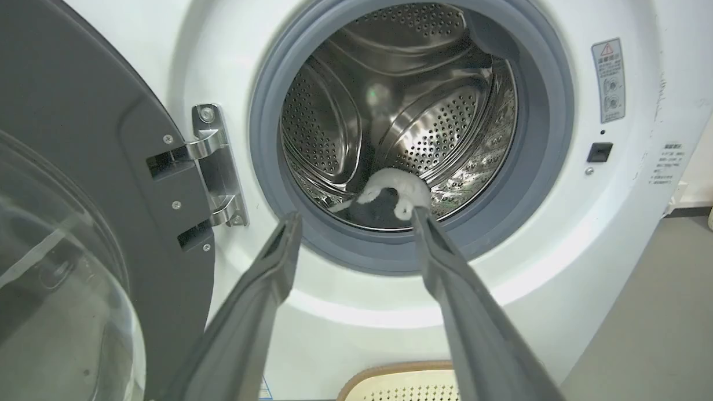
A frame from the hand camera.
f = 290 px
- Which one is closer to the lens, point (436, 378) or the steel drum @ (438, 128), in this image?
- point (436, 378)
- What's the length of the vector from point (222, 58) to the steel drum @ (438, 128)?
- 51.8 centimeters
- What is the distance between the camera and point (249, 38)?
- 24.6 centimeters
